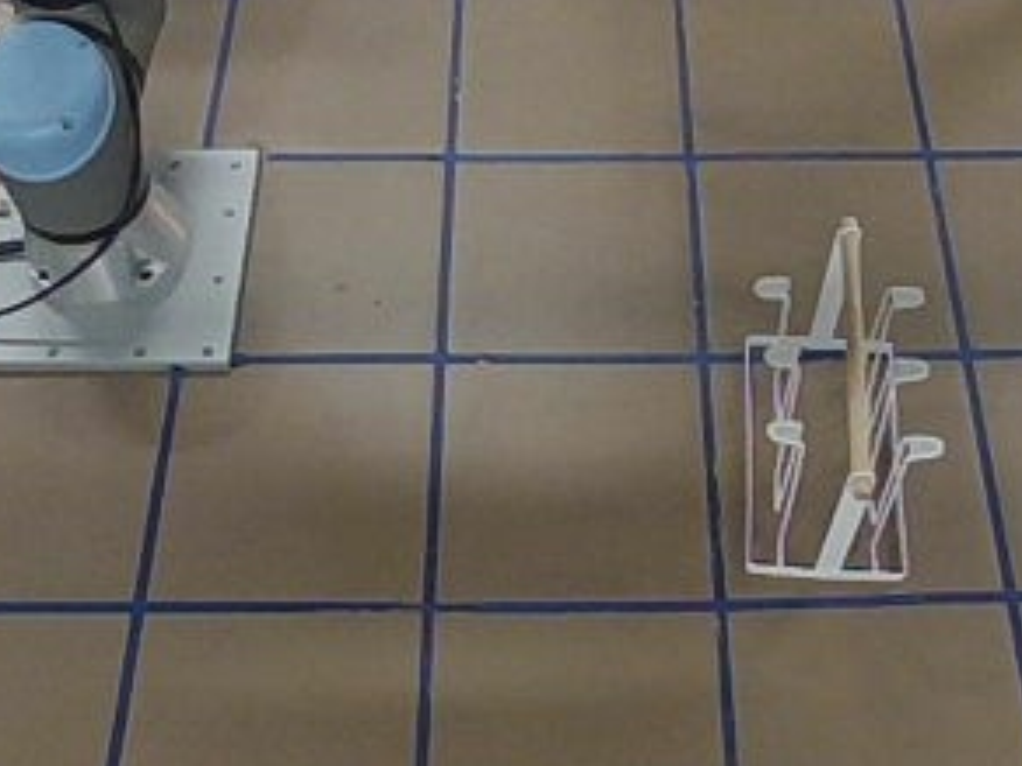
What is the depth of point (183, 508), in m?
1.11
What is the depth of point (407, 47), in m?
1.38
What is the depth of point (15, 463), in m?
1.13
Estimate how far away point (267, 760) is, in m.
1.00
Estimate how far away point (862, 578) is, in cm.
106.7
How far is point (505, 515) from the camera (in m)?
1.10
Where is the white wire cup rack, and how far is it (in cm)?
(824, 407), 114.6 cm
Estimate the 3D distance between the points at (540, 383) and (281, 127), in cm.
40.2
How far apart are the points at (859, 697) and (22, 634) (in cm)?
67.8
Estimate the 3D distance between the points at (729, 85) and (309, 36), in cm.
45.0
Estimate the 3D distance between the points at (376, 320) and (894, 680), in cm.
55.9
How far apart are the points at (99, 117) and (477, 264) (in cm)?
36.2
